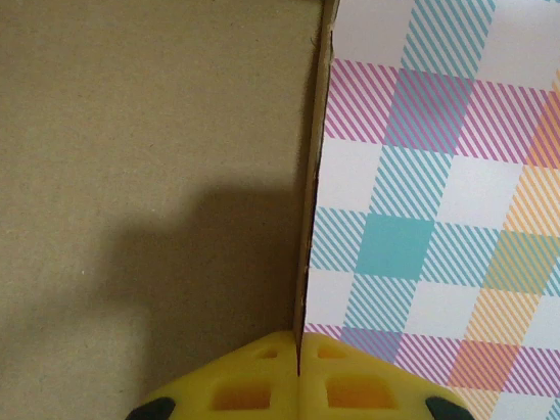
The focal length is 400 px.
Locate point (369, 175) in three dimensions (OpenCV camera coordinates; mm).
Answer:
(109, -43, 487)

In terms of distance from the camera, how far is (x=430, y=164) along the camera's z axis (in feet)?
1.579

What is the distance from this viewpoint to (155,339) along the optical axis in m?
0.132

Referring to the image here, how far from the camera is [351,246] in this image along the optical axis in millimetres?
523

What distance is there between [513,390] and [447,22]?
552 mm

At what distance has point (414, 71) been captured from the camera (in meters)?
0.442

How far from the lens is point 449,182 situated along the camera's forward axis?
1.606 ft

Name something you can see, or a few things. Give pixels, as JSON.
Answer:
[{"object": "upright cardboard wall", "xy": [312, 160]}]

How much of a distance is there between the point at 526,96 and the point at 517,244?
0.631 ft

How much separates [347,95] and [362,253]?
8.05 inches

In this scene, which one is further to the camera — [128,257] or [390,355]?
[390,355]

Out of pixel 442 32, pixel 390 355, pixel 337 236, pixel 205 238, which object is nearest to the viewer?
pixel 205 238

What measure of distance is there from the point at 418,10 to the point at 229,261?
1.330ft

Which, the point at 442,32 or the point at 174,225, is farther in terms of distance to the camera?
the point at 442,32

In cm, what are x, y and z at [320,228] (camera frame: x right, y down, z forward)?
(5.2, 2.3, 51.4)

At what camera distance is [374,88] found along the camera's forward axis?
1.473 ft

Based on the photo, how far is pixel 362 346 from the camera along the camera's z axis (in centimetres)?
58.4

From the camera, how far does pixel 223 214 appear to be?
0.131m
